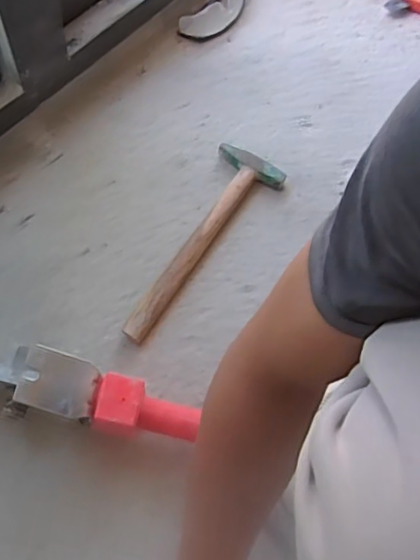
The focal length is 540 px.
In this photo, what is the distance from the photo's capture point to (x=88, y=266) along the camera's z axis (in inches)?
27.36

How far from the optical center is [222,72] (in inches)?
33.34

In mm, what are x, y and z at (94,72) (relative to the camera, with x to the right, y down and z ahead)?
(-174, -313, 773)

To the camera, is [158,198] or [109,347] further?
[158,198]

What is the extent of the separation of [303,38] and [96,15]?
13.64 inches

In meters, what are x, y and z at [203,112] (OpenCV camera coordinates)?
(-0.012, -0.258, 0.810)

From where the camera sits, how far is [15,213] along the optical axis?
706 millimetres

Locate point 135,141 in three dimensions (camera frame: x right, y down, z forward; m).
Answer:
(-0.111, -0.206, 0.774)

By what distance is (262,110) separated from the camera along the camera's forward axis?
0.818m

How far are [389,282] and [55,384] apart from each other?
381mm

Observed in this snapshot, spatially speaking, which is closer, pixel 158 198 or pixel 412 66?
pixel 158 198

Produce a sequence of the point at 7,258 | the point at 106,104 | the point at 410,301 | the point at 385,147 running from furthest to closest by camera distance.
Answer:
the point at 106,104, the point at 7,258, the point at 410,301, the point at 385,147

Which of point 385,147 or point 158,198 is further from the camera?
point 158,198

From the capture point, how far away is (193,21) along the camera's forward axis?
0.841m

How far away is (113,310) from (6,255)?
158 mm

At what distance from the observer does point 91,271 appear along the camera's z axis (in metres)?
0.692

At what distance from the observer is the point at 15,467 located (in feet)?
1.938

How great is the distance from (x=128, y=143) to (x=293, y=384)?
1.598ft

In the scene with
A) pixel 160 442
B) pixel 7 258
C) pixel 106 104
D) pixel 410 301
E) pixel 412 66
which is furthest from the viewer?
pixel 412 66

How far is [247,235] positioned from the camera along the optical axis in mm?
731

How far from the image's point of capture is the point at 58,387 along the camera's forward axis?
55.4 cm

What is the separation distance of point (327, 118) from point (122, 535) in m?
0.626

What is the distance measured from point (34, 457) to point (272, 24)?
0.745 m
